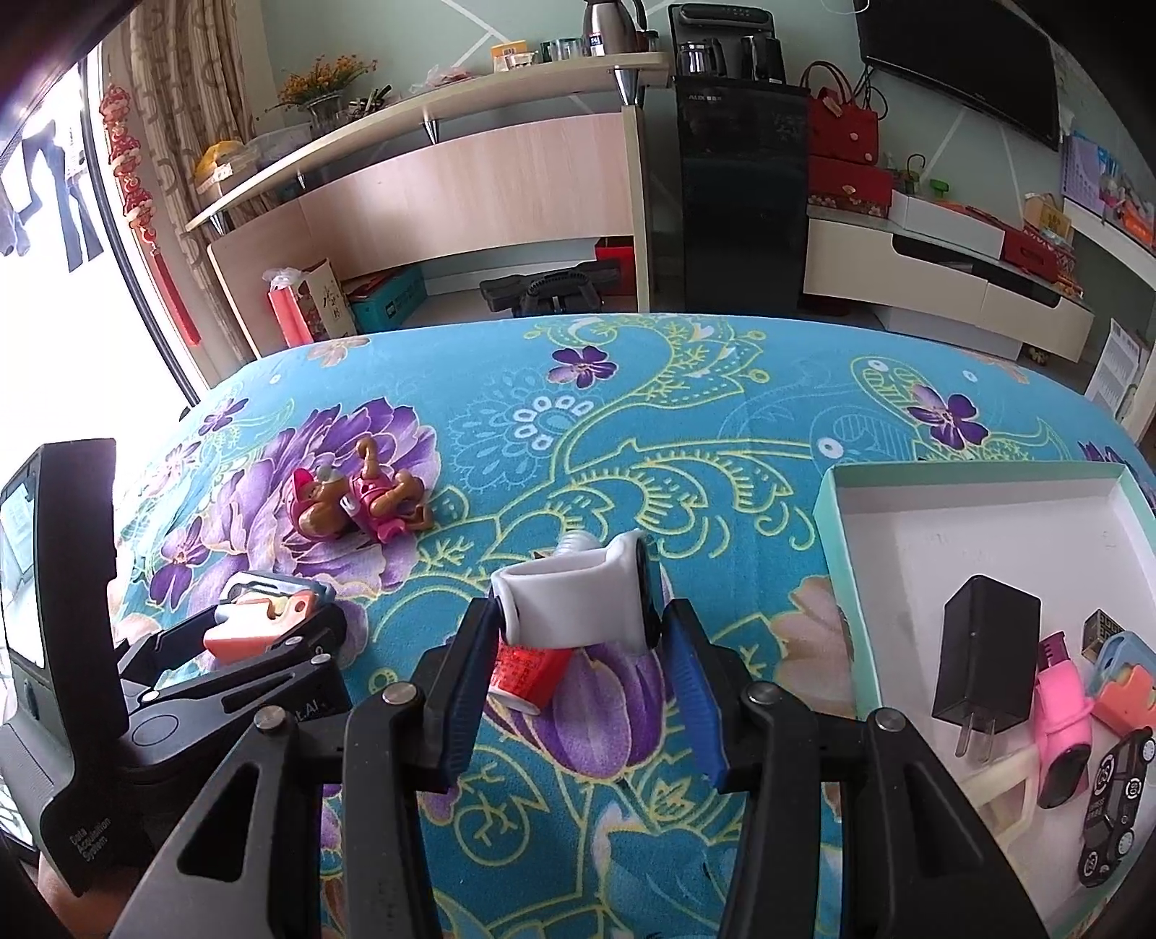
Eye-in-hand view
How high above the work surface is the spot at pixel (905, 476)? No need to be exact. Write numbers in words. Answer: Two centimetres
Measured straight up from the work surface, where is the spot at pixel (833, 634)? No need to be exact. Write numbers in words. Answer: Zero centimetres
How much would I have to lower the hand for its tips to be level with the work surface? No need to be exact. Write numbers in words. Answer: Four centimetres
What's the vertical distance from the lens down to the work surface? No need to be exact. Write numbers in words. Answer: Sixteen centimetres
